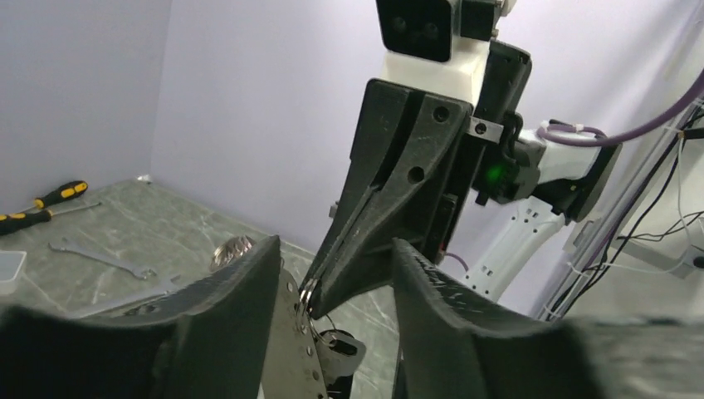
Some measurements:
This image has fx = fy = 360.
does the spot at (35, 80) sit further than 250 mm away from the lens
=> Yes
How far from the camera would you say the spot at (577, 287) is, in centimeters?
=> ~73.3 cm
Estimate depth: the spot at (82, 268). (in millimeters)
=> ~552 mm
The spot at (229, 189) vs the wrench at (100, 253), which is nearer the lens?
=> The wrench at (100, 253)
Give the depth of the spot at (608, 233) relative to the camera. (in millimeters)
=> ~686 mm
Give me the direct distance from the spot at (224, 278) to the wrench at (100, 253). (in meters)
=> ~0.626 m
